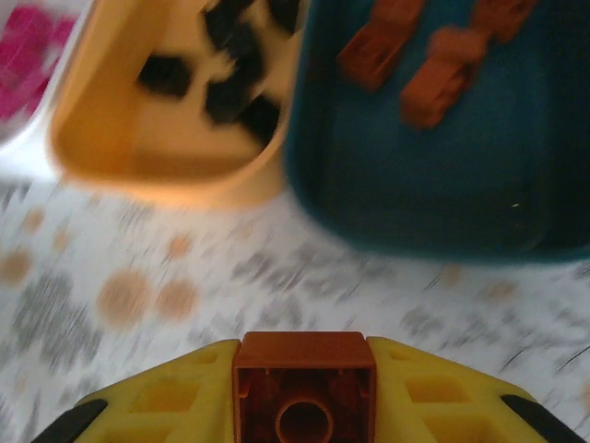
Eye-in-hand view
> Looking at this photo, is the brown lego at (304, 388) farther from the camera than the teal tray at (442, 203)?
No
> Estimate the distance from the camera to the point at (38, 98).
~333 mm
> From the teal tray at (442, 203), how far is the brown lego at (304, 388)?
~177 mm
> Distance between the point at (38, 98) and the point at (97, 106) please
~128 mm
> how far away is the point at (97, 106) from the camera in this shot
~258 mm
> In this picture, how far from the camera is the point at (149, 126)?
~293 mm
